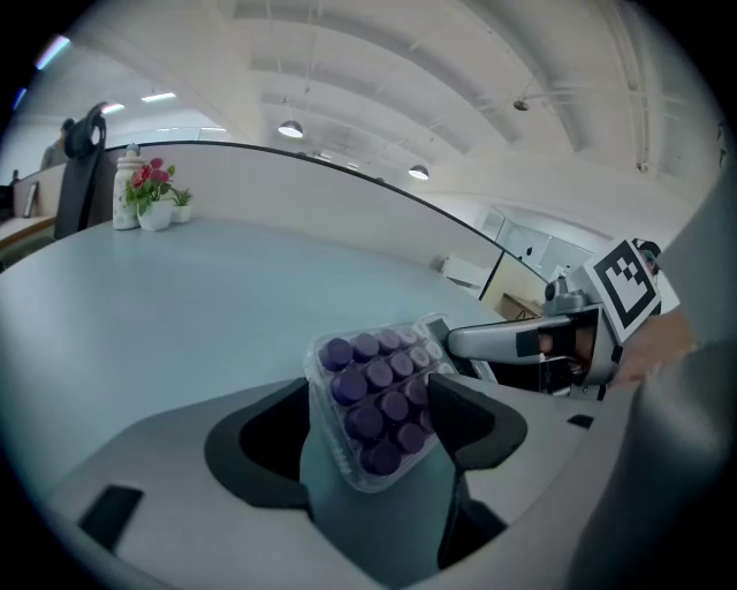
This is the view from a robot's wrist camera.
the surface at x=449, y=161 depth value - 4.24 metres
the surface at x=323, y=308 depth value - 0.25 metres
the surface at x=375, y=273 depth value - 0.45 metres
